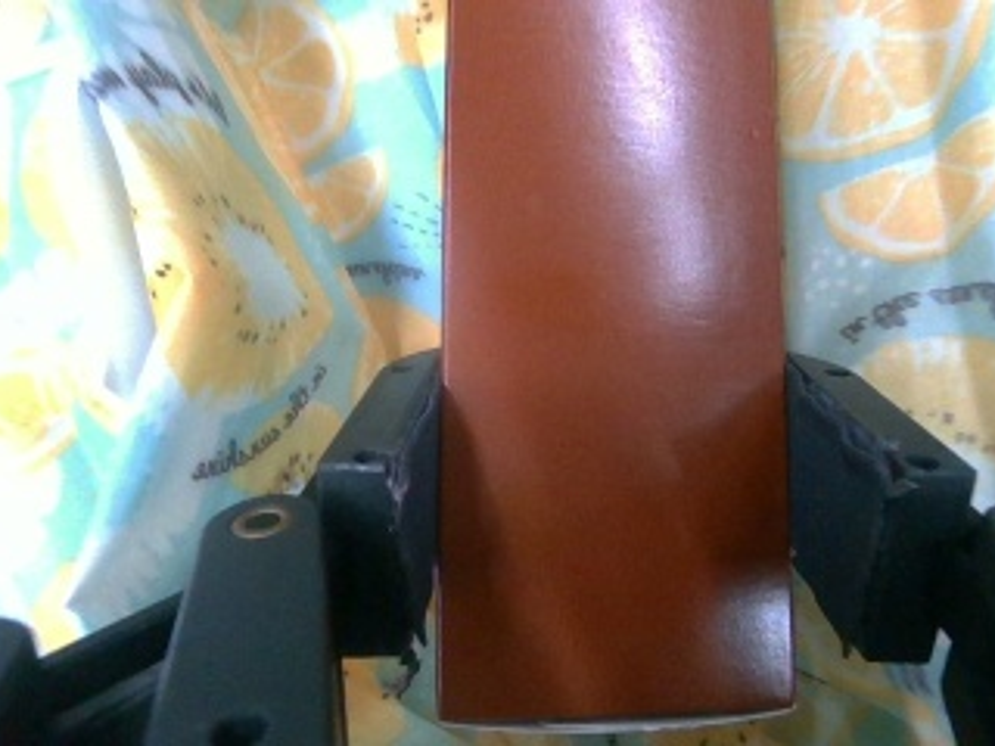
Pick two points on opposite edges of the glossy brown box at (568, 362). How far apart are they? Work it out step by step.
Physical size: about 4.6 cm
Edges: (446, 362), (782, 362)
Apparent size = 782 - 446 = 336 px
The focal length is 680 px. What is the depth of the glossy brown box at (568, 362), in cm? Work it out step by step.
Distance = focal length * physical size / apparent size = 680 * 4.6 / 336 = 9.3 cm
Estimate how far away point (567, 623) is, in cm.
8.6
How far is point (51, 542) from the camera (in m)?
0.151
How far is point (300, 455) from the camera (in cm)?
11.6
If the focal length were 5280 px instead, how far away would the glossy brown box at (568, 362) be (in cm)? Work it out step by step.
Distance = focal length * physical size / apparent size = 5280 * 4.6 / 336 = 72.3 cm
